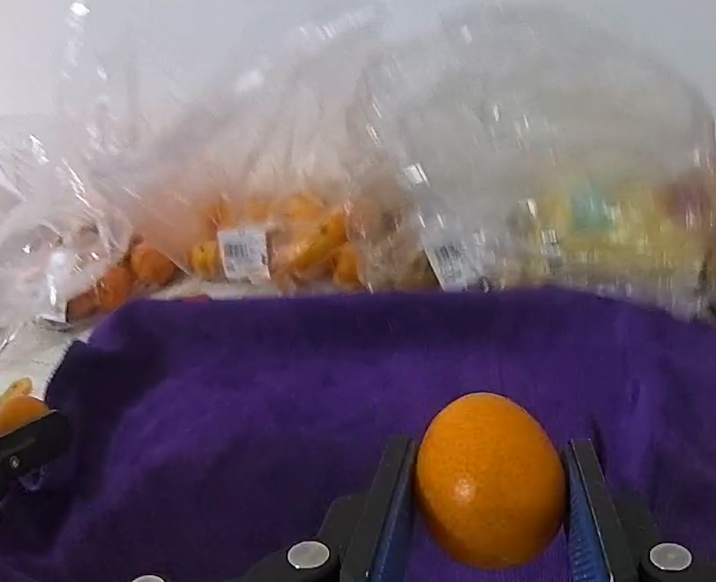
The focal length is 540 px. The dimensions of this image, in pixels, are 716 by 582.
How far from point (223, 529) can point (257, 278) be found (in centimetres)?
19.9

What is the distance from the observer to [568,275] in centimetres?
25.9

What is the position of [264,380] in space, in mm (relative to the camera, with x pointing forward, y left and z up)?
(314, 56, -51)

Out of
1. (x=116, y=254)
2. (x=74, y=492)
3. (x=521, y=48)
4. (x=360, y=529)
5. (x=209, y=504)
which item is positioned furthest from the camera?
(x=116, y=254)

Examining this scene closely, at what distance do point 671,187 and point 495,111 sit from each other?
0.084 meters

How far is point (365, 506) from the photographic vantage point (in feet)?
0.300

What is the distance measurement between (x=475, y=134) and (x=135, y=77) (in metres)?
0.201

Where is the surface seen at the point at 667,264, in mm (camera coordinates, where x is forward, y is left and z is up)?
(221, -141, 13)

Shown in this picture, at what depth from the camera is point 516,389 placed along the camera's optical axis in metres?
0.255

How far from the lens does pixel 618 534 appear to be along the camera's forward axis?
0.240 ft

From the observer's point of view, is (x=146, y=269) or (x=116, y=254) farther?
(x=146, y=269)

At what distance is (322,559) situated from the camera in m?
0.077

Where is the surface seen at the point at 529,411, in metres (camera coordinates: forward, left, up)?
(0.242, -0.080, -0.057)

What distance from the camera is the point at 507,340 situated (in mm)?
271

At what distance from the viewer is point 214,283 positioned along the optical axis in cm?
42.5

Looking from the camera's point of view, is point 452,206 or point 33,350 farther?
point 33,350

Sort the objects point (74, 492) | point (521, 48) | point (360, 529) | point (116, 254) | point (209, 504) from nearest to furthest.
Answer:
point (360, 529), point (521, 48), point (209, 504), point (74, 492), point (116, 254)

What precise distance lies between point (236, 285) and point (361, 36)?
8.88 inches

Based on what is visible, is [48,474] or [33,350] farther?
[33,350]

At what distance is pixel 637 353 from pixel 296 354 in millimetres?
190

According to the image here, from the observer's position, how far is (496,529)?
9.1 cm

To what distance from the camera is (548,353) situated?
26.0 centimetres

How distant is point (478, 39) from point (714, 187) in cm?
11.6
